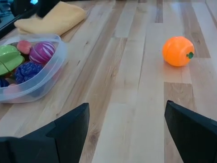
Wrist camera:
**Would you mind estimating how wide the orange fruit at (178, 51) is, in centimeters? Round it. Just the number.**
6

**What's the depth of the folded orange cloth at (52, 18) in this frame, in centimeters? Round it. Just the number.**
46

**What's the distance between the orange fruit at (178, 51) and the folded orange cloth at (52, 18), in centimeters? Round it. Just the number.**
40

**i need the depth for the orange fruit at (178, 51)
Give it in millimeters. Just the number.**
261

